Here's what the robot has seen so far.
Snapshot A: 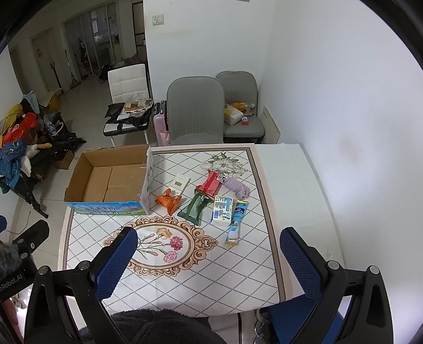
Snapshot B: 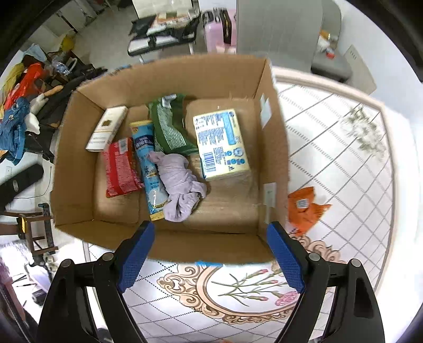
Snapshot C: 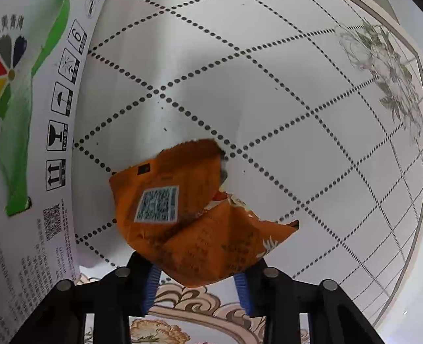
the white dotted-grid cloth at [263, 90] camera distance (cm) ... 12
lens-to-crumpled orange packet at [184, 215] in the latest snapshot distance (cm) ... 9
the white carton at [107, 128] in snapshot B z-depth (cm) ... 25
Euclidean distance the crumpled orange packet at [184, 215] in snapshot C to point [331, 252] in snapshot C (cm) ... 14
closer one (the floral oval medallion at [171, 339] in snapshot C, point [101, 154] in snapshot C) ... point [101, 154] in snapshot C
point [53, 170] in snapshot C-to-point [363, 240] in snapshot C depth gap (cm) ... 6
